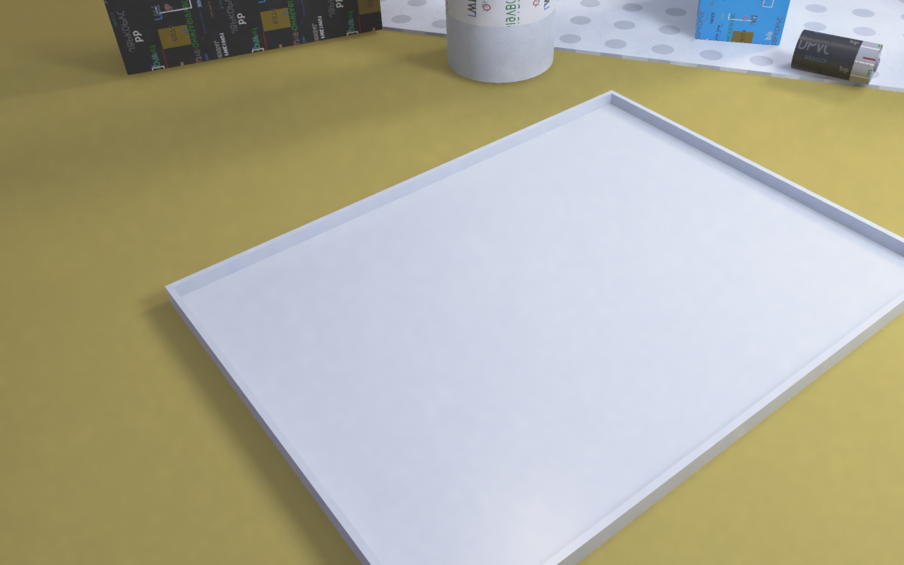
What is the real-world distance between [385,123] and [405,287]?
0.544 feet

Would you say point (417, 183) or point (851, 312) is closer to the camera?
point (851, 312)

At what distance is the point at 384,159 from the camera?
0.49m

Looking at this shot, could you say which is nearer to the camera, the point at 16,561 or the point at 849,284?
the point at 16,561

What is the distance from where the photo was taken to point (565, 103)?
1.765 feet

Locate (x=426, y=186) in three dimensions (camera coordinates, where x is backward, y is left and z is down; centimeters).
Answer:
(-46.6, 1.4, -5.5)

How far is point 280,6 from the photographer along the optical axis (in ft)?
1.94

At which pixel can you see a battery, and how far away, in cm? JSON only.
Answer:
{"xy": [836, 56], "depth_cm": 52.9}

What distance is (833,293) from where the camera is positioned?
38.7 cm

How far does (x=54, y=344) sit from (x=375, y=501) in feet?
0.60

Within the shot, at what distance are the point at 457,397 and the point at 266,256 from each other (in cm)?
13.8

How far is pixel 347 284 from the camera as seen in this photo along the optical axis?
15.88 inches

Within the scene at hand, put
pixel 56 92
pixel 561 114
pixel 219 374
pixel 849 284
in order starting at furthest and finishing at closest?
pixel 56 92, pixel 561 114, pixel 849 284, pixel 219 374

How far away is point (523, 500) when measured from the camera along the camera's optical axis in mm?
307

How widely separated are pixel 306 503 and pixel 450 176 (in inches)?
8.80

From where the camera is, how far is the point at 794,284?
15.43 inches

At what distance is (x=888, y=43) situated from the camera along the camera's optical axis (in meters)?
0.58

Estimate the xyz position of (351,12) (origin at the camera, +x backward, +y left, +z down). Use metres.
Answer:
(-0.612, 0.076, -0.203)
